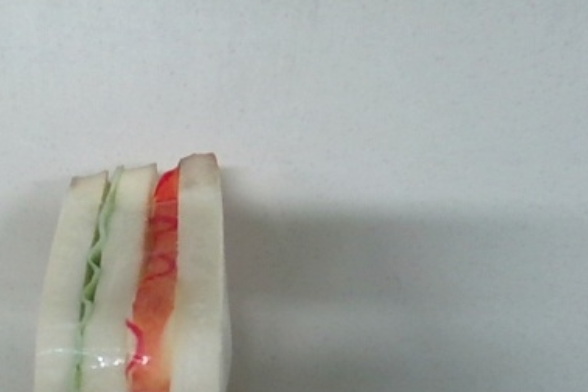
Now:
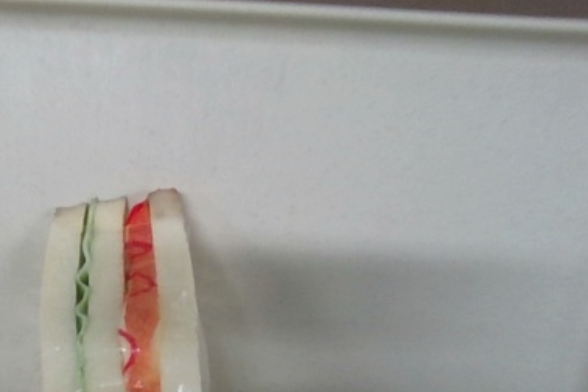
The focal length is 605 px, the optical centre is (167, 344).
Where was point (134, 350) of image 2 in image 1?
moved
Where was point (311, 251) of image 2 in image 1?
[349, 200]
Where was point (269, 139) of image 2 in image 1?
[302, 75]
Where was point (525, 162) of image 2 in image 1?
out of view
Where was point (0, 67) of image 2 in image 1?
[1, 5]
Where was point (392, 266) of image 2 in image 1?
[438, 214]
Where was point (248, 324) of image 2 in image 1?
[281, 283]
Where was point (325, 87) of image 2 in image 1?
[364, 13]
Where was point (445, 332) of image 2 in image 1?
[496, 284]
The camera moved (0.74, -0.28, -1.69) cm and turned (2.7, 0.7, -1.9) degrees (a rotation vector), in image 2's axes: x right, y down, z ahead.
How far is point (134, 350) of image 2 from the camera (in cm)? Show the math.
In image 1: it moved, so can't triangulate
Depth by eye ~ 16.5 cm
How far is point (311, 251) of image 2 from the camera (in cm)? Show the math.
In image 1: (349, 200)
Lens distortion: small
Without the rotation = (349, 200) rotated by (-2.7, -0.7, 1.9) degrees = (343, 236)
Shift in x = 343 - 311 = 32 px
Pixels from centre = 343 - 167 = 176 px
Depth = (focal length * move right - pixels from centre * move ahead) / shift = (605 * 0.74 - 176 * (-1.69)) / 32 = (447.7 - (-297.44)) / 32 = 745.14 / 32 = 23.3 cm
